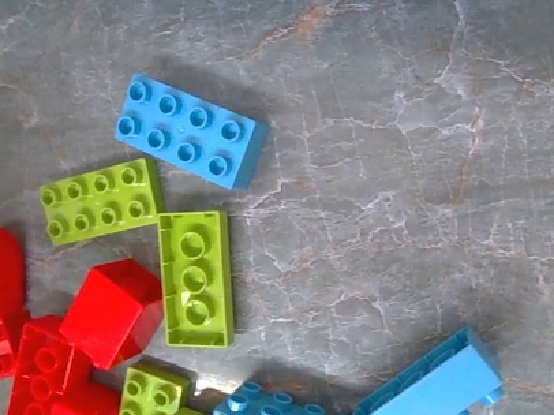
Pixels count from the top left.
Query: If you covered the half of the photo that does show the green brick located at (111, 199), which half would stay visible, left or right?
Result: right
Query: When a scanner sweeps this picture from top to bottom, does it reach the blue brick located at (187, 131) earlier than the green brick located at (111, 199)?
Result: yes
